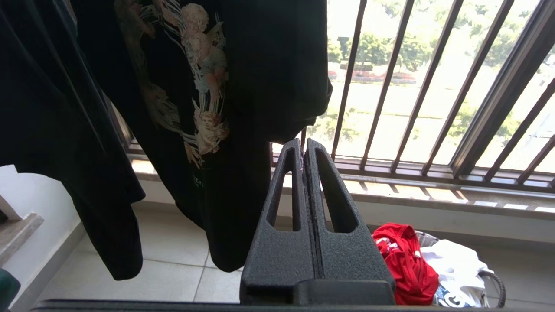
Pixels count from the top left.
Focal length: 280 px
The spot at (438, 19) has a depth from the camera of 78.4 cm.
The real-world distance between the spot at (418, 284) and the spot at (508, 281) is approximately 73.7 cm.
The spot at (508, 281) sits 112.3 cm from the camera.
The depth of the spot at (492, 214) is 109.4 cm.
The scene depth at the spot at (418, 284) is 70.5 cm.
Weighing the spot at (32, 286) against the spot at (426, 267) for camera distance, the nearer is the spot at (426, 267).
The spot at (468, 30) lies at roughly 79.7 cm from the camera.
